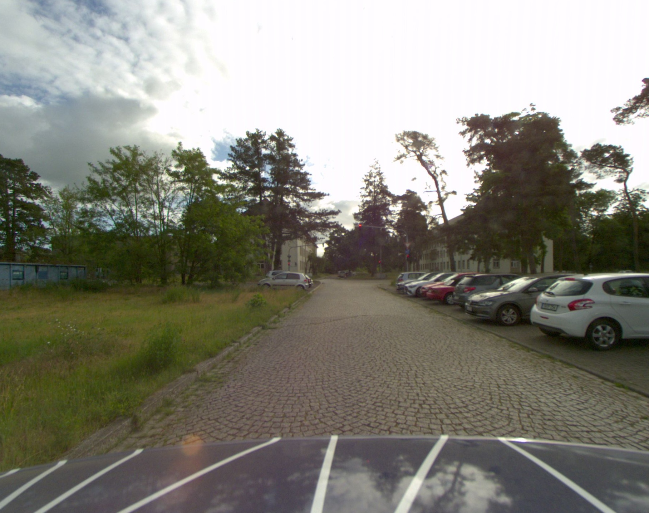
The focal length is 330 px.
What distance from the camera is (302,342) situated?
766 cm

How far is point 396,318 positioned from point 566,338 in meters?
6.02

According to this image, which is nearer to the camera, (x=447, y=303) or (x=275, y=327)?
(x=275, y=327)

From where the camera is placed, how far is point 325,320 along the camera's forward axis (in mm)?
10954

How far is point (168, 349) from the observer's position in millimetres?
4716

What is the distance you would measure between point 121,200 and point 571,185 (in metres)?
33.5

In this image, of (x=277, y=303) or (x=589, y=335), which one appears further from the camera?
(x=277, y=303)

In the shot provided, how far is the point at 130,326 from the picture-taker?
942 centimetres

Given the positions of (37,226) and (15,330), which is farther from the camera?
(37,226)

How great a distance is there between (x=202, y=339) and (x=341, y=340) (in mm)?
3172

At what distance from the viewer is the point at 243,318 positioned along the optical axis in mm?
9725

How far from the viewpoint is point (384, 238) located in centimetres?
6433

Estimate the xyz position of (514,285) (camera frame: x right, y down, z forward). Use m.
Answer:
(6.13, 0.94, 10.21)

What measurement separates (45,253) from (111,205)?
4415 cm

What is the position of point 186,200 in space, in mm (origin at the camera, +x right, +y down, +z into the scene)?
(-9504, -3827, 23184)

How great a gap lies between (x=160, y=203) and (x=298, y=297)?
11922mm

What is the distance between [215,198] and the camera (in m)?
23.4

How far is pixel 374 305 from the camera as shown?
1589cm

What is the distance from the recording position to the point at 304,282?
24.0 meters

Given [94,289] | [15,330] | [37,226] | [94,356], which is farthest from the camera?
[37,226]

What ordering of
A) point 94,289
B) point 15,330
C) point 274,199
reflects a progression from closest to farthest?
point 15,330, point 94,289, point 274,199

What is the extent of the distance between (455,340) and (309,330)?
12.6ft

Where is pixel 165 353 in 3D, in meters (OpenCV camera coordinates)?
(-2.27, 1.40, 4.69)
